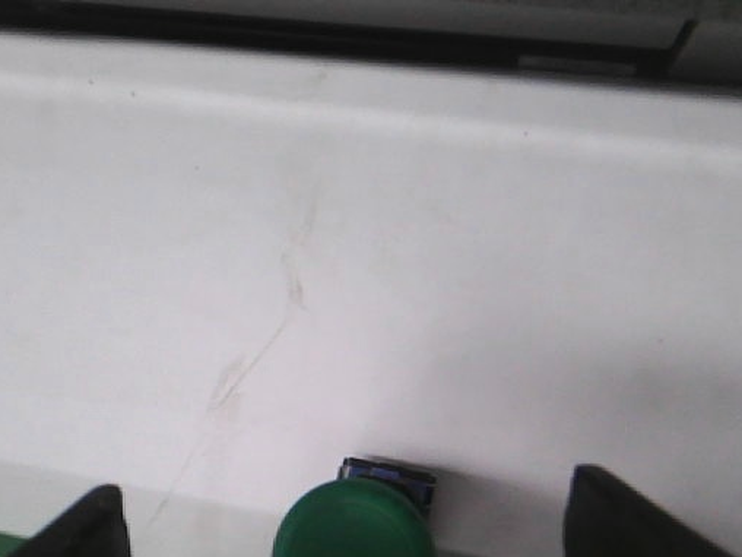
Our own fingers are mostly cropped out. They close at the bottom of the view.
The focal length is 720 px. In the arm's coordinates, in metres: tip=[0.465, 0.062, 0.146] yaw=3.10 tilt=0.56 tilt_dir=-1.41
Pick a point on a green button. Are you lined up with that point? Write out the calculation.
Green button: at (352, 547)
Where the gripper would land: (385, 512)
Offset right in the picture ≈ -0.008 m
Offset up in the picture ≈ -0.008 m
Picture right, in the arm's axes = (cos(yaw), sin(yaw)) = (cos(3.10), sin(3.10)) = (-0.999, 0.042)
Picture up, in the arm's axes = (-sin(yaw), cos(yaw)) = (-0.042, -0.999)
Move = offset right × picture right + offset up × picture up = -0.008 × (-0.999, 0.042) + (-0.008) × (-0.042, -0.999) = (0.008, 0.008) m
New position = tip + move = (0.465, 0.062) + (0.008, 0.008) = (0.473, 0.070) m
Length of the move = √(0.008² + 0.008²) = 0.011 m
Lined up (within 0.02 m)? 0.011 < 0.02, so yes
